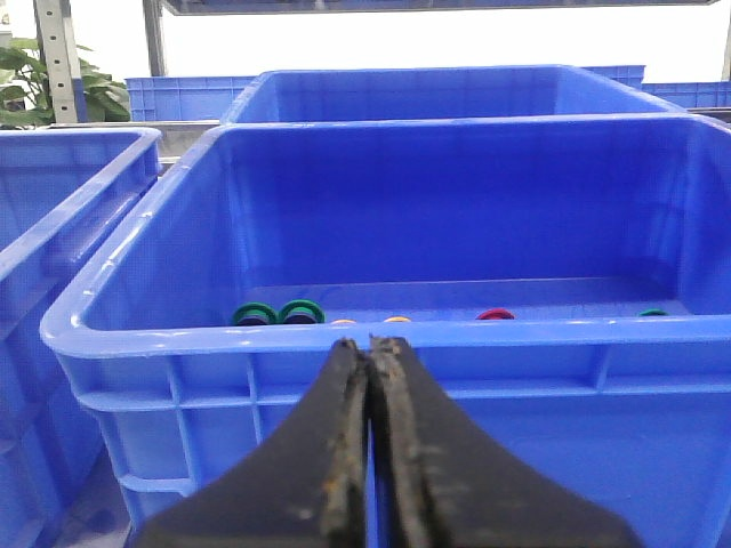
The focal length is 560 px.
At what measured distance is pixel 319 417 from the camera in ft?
0.274

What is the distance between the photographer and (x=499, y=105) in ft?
2.641

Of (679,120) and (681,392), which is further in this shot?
(679,120)

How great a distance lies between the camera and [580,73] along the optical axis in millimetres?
722

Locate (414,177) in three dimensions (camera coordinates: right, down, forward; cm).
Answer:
(4.3, -6.4, 50.2)

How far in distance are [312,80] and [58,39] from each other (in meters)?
0.716

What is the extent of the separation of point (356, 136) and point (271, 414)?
1.019 ft

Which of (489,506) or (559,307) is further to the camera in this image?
(559,307)

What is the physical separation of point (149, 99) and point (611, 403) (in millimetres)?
1518

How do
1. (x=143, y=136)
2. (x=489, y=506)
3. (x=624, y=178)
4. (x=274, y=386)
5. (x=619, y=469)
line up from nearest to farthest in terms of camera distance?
1. (x=489, y=506)
2. (x=274, y=386)
3. (x=619, y=469)
4. (x=143, y=136)
5. (x=624, y=178)

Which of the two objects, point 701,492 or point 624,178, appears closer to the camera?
point 701,492

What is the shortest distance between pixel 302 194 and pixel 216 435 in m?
0.306

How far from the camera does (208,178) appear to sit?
1.386 feet

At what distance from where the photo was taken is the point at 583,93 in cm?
70.8

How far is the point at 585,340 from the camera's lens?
207mm

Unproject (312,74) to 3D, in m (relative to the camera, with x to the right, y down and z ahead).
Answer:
(-0.075, -0.243, 0.784)

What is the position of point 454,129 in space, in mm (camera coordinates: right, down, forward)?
(76, -103, 484)

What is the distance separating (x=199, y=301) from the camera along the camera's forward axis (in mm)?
381

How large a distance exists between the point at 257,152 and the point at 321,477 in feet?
1.460

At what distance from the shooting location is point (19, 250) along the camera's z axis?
0.275 meters

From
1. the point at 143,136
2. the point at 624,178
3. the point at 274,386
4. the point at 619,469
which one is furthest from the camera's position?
the point at 624,178

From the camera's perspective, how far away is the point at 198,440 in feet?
0.743

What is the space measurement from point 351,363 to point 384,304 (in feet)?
1.370
